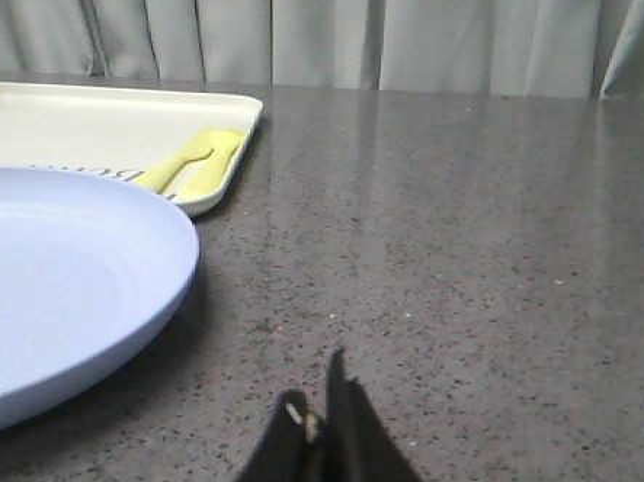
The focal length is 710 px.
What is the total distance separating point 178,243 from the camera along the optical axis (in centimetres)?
32.7

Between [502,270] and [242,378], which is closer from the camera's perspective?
[242,378]

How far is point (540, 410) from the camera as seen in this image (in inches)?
10.52

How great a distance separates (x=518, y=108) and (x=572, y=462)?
1.638 feet

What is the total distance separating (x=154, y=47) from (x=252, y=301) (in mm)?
495

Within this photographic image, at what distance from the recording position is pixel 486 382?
0.923 feet

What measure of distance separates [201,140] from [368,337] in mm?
276

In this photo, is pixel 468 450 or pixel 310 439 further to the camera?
pixel 468 450

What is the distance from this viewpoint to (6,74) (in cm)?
74.4

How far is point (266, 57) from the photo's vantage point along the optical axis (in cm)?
74.9

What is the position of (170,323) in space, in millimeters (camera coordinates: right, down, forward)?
(-66, 36, 313)

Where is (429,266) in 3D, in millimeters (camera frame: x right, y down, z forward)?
(56, 13, 373)

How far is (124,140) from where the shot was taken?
0.542 m

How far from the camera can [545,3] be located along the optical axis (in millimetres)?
683

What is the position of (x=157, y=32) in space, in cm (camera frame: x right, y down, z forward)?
(-16.9, -21.5, 74.0)

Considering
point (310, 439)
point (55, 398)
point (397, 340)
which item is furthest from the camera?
point (397, 340)

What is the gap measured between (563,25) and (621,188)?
0.267m

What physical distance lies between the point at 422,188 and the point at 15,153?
0.937ft

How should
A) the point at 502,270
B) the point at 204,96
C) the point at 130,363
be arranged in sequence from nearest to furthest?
the point at 130,363 < the point at 502,270 < the point at 204,96

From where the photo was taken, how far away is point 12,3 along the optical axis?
0.743 meters

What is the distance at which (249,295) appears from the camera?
338 millimetres

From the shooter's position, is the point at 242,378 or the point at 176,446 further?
the point at 242,378

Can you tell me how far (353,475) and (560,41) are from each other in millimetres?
694
